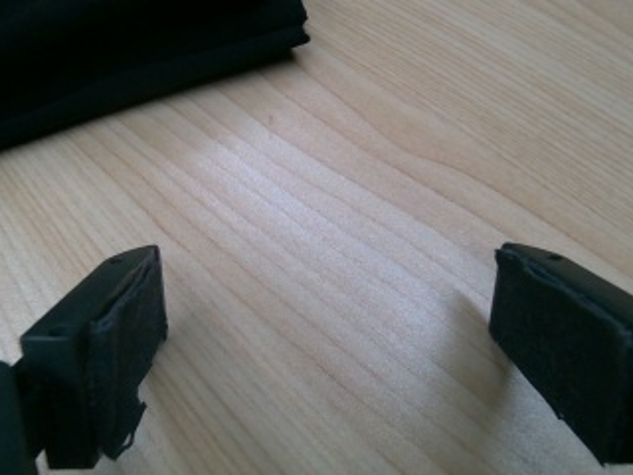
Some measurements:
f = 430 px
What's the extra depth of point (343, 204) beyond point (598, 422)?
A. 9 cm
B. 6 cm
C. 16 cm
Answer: B. 6 cm
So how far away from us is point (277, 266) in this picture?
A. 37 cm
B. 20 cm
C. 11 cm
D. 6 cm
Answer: C. 11 cm
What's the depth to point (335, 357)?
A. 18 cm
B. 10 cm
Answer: B. 10 cm
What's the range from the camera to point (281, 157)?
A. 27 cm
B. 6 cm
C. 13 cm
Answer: C. 13 cm
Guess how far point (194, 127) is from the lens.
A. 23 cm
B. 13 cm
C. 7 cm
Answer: B. 13 cm
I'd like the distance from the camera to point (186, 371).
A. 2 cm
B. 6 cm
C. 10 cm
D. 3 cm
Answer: C. 10 cm
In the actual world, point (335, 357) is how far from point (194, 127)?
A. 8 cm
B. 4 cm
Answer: A. 8 cm
